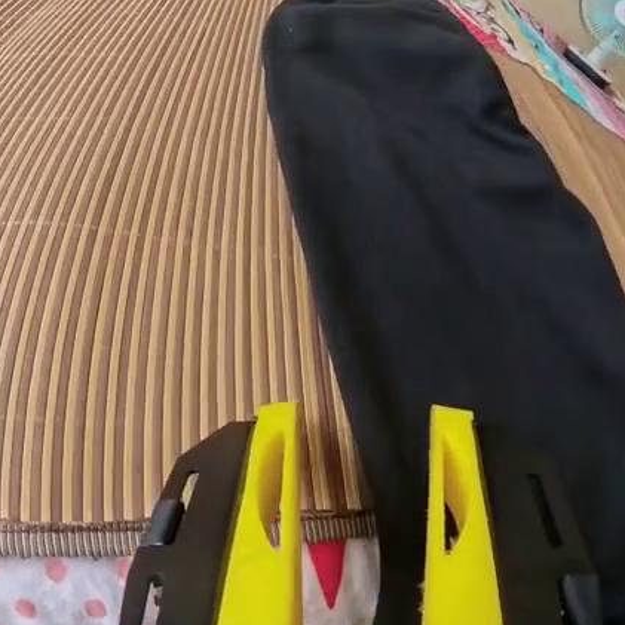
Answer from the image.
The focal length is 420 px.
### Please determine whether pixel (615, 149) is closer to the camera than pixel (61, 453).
no

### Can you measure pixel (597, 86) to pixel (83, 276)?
around 1592 millimeters

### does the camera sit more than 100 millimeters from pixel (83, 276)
yes

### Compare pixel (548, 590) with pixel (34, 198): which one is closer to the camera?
pixel (548, 590)

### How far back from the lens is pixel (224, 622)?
around 59 millimeters

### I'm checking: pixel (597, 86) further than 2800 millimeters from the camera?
no

